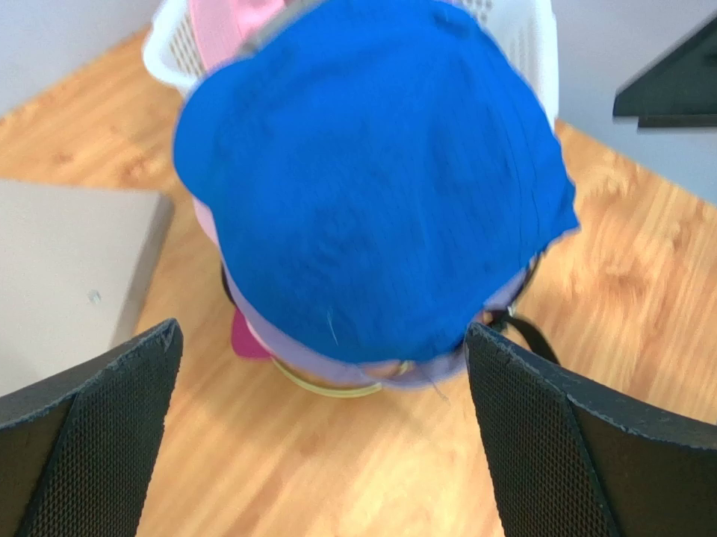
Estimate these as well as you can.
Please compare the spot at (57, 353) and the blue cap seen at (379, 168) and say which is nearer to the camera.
The blue cap seen at (379, 168).
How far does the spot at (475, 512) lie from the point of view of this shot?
36.0 cm.
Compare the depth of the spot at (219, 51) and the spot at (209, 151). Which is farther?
The spot at (219, 51).
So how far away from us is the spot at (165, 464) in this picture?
34.0 cm.
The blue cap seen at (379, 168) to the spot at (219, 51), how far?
35.4 cm.
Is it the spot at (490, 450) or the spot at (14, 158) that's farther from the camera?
The spot at (14, 158).
